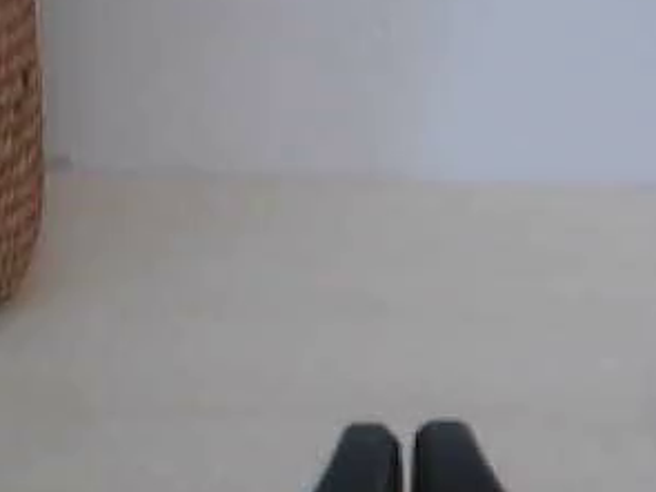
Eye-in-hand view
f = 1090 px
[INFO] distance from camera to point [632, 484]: 44 centimeters
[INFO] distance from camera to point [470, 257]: 61 centimeters
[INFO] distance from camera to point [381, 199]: 67 centimeters
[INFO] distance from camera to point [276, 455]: 46 centimeters
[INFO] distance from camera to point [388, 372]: 51 centimeters
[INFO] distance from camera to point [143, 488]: 44 centimeters
